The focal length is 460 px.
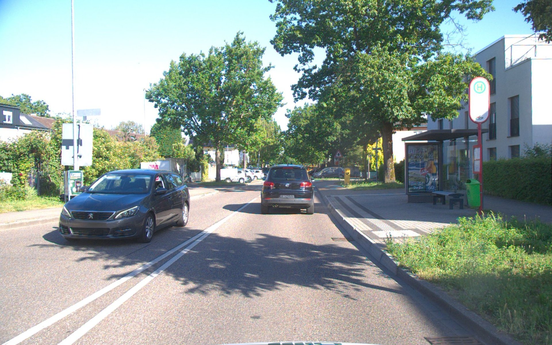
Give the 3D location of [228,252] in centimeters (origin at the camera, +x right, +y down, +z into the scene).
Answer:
(-97, 149, 876)

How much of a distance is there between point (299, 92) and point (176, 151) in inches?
1235

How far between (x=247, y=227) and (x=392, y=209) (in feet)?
17.4

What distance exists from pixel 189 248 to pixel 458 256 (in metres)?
4.92

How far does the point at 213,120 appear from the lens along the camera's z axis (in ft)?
142

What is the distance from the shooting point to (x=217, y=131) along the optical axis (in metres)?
44.9

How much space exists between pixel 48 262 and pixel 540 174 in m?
14.8

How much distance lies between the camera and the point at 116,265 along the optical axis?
7.46 meters

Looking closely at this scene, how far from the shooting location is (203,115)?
130 feet

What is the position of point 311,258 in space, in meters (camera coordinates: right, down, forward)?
(0.54, 1.50, 8.20)

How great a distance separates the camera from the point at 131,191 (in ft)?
33.7

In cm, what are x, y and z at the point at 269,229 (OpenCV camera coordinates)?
(-29, 147, 1202)

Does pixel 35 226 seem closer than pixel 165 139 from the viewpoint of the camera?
Yes

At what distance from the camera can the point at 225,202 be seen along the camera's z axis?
2065 centimetres

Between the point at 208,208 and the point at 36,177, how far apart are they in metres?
10.1

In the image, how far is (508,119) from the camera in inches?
1143

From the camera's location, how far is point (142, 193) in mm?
10305

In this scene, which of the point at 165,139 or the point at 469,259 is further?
the point at 165,139

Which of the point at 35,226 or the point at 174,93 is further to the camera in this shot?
the point at 174,93

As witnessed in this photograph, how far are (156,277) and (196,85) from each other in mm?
33947

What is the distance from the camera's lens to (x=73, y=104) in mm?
17407

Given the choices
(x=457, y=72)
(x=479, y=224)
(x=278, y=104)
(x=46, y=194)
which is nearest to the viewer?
(x=479, y=224)

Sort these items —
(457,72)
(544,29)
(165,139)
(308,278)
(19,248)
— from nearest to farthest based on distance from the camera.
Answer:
(544,29)
(308,278)
(19,248)
(457,72)
(165,139)
